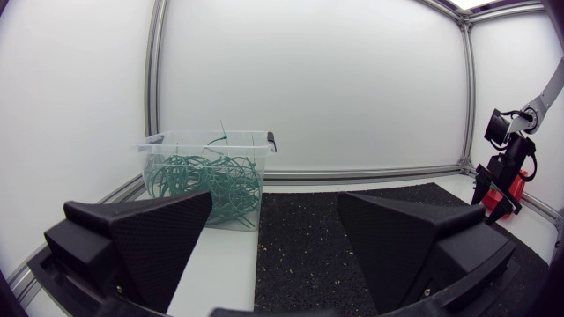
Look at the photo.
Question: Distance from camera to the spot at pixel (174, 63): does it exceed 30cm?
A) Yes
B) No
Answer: A

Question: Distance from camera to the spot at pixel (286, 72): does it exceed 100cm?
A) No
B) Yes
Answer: A

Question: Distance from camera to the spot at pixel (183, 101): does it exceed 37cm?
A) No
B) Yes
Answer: B

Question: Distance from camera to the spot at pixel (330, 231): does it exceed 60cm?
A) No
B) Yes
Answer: A

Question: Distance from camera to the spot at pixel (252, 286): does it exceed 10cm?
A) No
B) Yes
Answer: B

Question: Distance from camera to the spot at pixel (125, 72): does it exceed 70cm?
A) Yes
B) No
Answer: B

